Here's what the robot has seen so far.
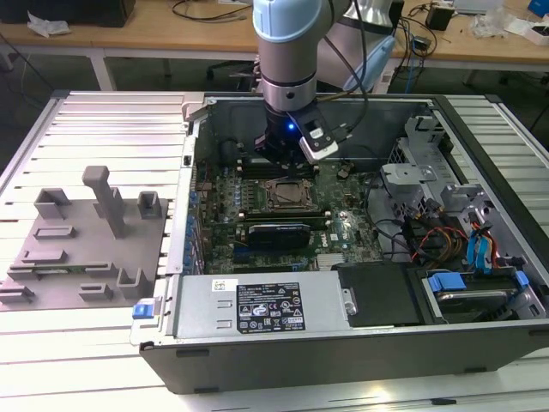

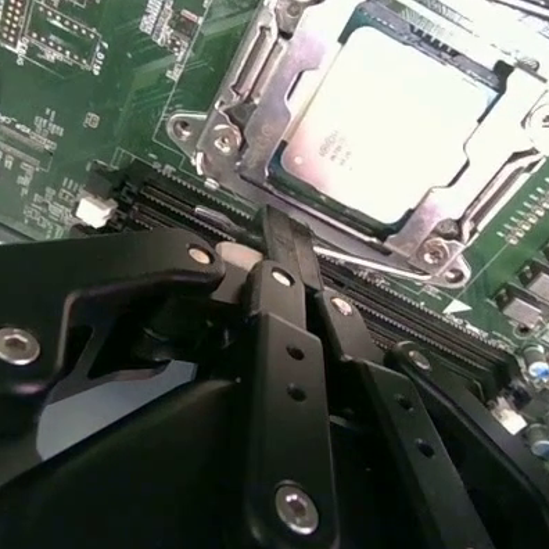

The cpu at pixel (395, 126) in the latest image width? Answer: 44 mm.
